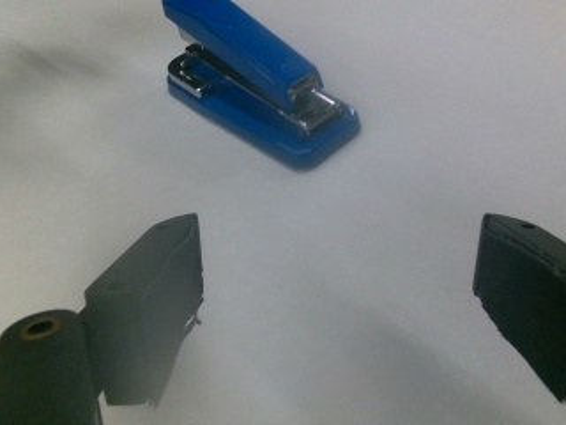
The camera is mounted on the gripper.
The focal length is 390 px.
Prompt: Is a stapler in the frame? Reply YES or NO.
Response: YES

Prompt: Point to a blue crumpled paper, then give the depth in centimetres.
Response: I don't see a blue crumpled paper.

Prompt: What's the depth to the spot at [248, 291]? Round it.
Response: 16 centimeters

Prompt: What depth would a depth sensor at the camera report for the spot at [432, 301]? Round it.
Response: 14 centimeters

